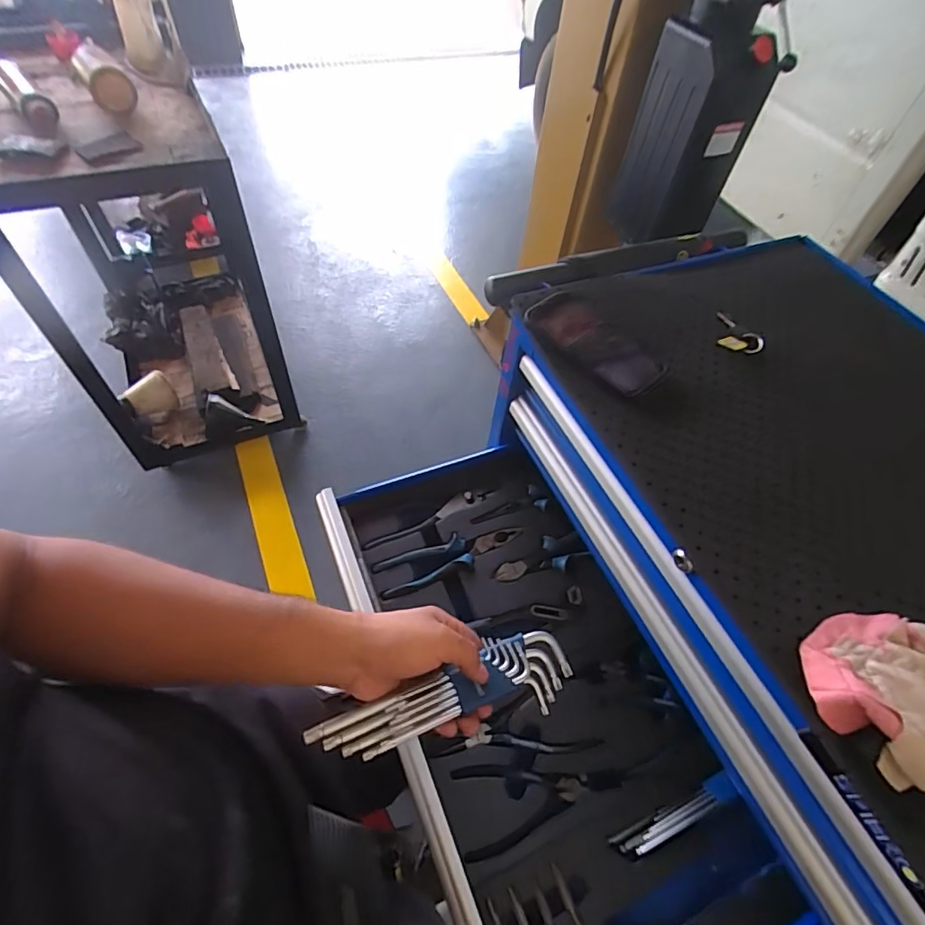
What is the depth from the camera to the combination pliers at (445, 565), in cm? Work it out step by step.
Edge pixels: (381, 594), (518, 536)
Real size across the line of sight ≈ 19.1 cm
Size in the image = √((518 - 381)² + (594 - 536)²) = 149 px
Focal length ≈ 510 px
Depth = focal length · real size / size in the image = 510 · 19.1 / 149 = 65.4 cm
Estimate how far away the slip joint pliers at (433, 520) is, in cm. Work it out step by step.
Edge pixels: (367, 550), (484, 491)
Real size across the line of sight ≈ 17.5 cm
Size in the image = √((484 - 367)² + (550 - 491)²) = 131 px
Depth = focal length · real size / size in the image = 510 · 17.5 / 131 = 68.1 cm
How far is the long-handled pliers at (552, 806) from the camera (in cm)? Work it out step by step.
Edge pixels: (464, 862), (625, 771)
Real size across the line of sight ≈ 18.7 cm
Size in the image = √((625 - 464)² + (862 - 771)²) = 185 px
Depth = focal length · real size / size in the image = 510 · 18.7 / 185 = 51.6 cm
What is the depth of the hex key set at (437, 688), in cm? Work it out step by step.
Edge pixels: (302, 735), (571, 667)
Real size across the line of sight ≈ 23.3 cm
Size in the image = √((571 - 302)² + (735 - 667)²) = 277 px
Depth = focal length · real size / size in the image = 510 · 23.3 / 277 = 42.9 cm
